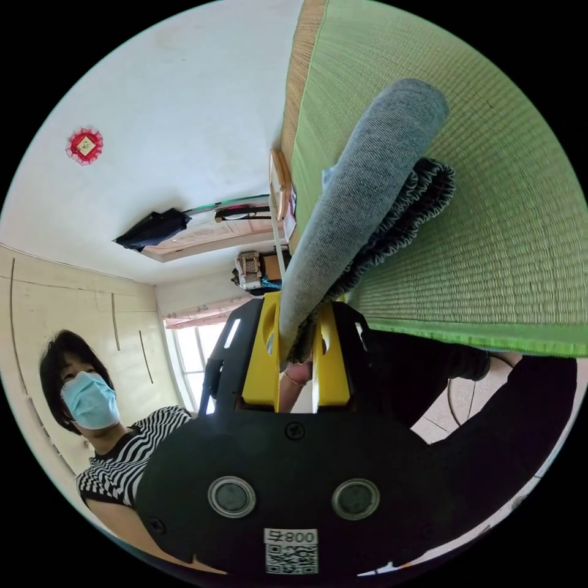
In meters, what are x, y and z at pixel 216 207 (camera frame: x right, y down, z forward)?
(-0.968, -1.098, 1.784)

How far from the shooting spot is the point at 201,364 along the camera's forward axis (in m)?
4.813

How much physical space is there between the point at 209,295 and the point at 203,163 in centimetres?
372.7

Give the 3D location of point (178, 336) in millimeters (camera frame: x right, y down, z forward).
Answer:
(-3757, 1178, 4662)

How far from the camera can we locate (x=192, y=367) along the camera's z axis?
4.807 m

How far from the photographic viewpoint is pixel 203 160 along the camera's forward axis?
1055 mm

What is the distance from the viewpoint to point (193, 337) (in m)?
4.722

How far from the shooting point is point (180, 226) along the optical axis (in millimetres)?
1656

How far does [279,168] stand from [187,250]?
109.95 inches

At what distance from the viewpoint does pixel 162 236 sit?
164.2 cm

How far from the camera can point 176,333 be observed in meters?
4.638

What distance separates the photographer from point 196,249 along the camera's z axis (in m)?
2.976

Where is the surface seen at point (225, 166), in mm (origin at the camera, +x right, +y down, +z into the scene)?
(-641, -1195, 1207)

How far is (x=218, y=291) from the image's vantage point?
14.195ft
